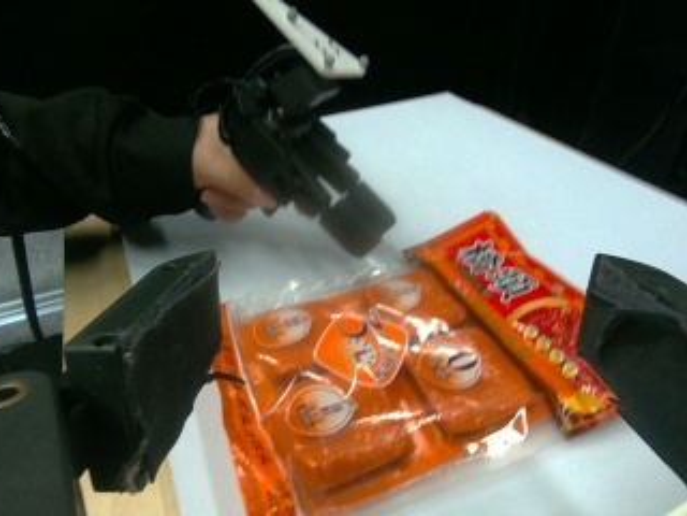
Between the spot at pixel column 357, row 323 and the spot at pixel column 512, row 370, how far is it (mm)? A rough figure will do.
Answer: 96 millimeters
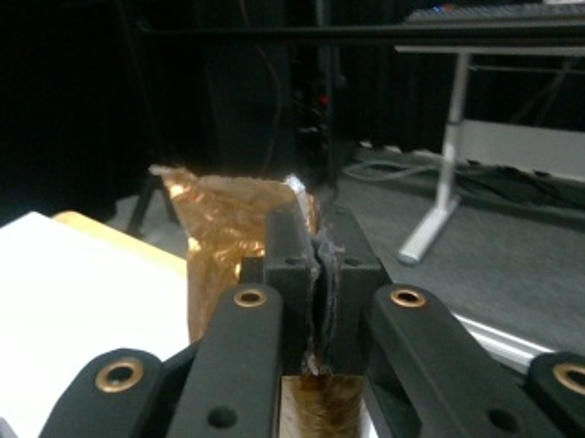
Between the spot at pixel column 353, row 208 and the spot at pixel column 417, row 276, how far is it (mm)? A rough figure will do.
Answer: 473 millimeters
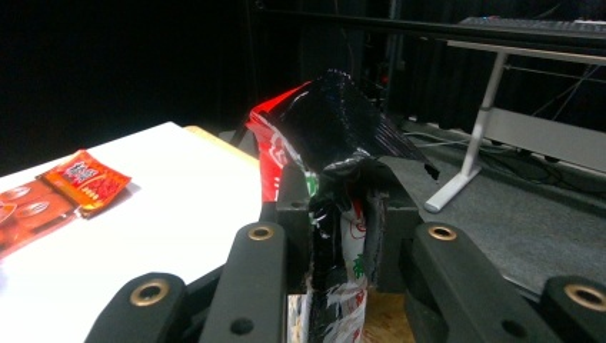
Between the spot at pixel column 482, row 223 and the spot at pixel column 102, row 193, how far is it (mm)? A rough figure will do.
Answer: 1411 millimeters
